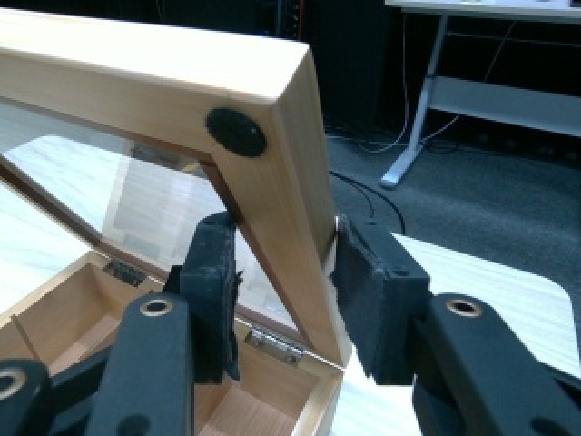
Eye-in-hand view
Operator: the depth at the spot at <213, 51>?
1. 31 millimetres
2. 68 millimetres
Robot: 2
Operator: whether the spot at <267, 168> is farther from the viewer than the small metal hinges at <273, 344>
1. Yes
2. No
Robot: 2
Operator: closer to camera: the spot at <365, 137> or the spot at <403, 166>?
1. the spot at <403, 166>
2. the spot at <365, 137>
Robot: 1
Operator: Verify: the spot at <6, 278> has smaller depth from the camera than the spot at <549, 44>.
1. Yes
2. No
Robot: 1
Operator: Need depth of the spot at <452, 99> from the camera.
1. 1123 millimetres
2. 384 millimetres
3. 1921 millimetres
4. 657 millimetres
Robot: 3
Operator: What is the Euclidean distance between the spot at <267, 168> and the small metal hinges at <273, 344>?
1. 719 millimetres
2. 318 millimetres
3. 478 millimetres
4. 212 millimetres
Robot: 4
